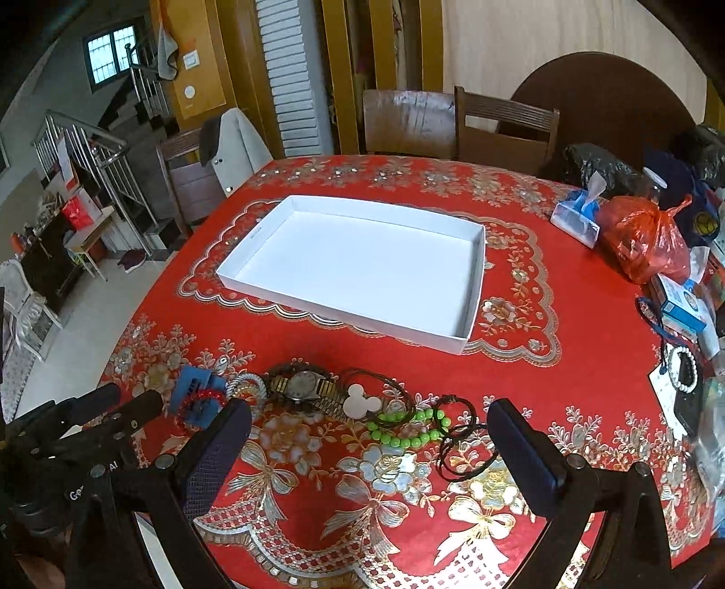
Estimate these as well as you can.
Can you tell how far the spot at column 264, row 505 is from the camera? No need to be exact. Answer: Looks like 0.21 m.
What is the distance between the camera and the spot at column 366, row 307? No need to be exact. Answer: About 0.33 m from the camera.
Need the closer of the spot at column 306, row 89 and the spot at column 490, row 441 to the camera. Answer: It's the spot at column 490, row 441.
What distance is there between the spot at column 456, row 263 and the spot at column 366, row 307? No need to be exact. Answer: My estimate is 0.15 m.
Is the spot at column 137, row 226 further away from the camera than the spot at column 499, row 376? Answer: Yes
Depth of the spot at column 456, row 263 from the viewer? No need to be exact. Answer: About 0.37 m.
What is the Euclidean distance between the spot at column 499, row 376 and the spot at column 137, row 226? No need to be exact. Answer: 2.59 m or so.
